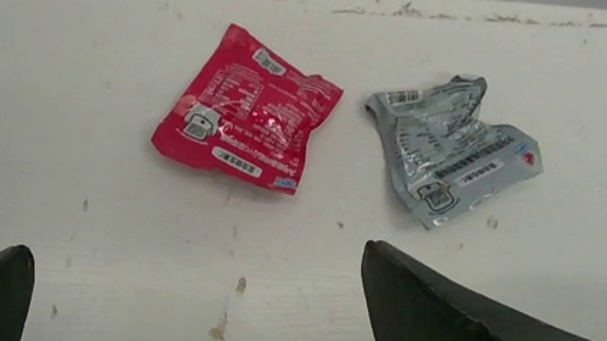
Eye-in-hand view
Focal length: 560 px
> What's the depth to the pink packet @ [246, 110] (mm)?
That's 341 millimeters.
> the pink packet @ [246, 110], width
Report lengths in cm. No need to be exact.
Something like 8 centimeters.
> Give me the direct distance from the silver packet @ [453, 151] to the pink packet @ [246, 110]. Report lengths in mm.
They're about 130 millimeters apart.
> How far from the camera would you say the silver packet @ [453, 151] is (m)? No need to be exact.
Roughly 0.34 meters from the viewpoint.
